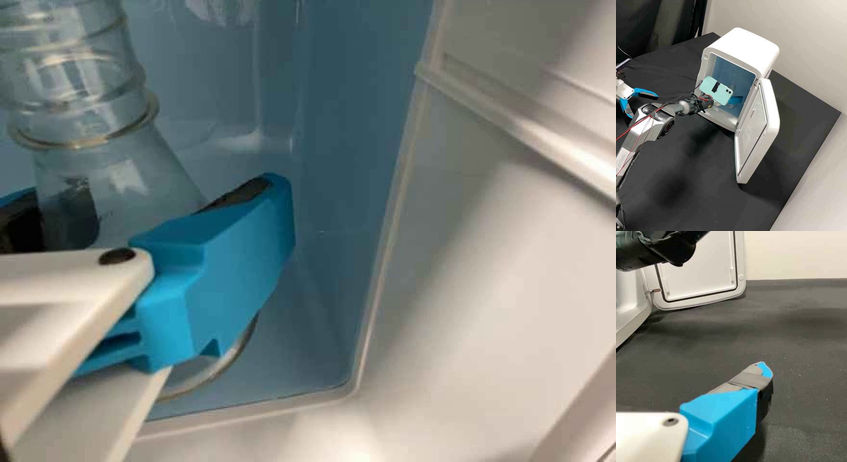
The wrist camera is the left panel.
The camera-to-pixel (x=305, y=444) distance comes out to 18 centimetres.
